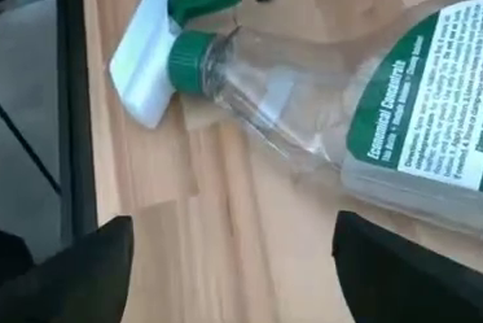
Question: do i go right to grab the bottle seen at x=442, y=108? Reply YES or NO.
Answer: YES.

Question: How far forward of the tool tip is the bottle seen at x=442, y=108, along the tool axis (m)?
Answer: 0.053

